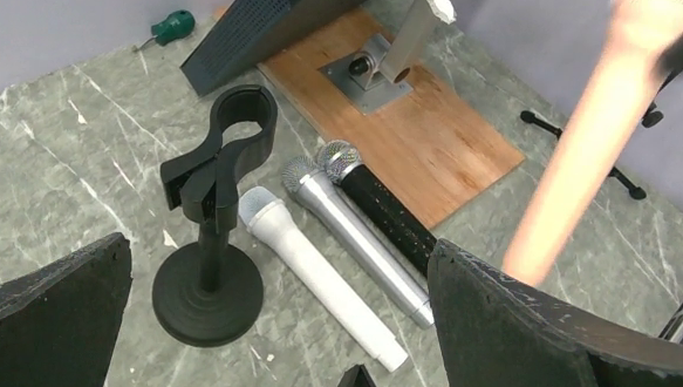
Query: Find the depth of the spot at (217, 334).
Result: The spot at (217, 334) lies at roughly 18.6 in from the camera.
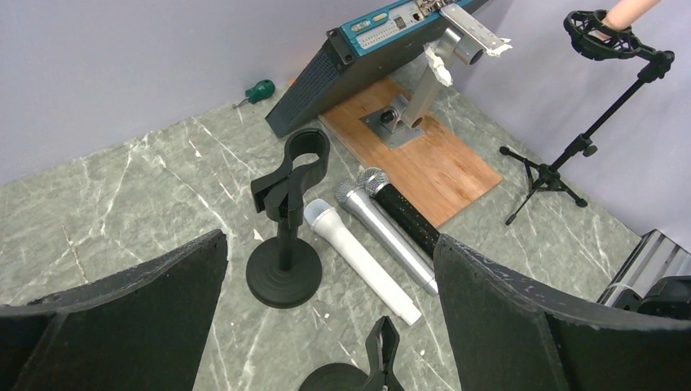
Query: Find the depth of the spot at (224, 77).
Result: The spot at (224, 77) lies at roughly 25.6 in from the camera.
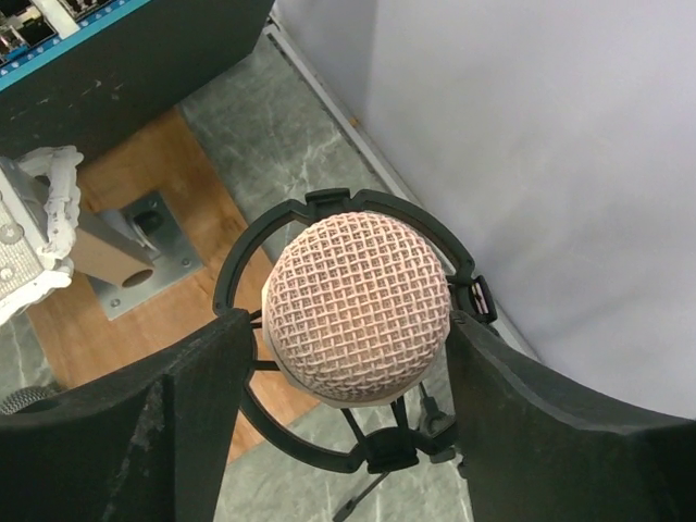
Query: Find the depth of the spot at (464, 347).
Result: The spot at (464, 347) lies at roughly 4.5 in from the camera.
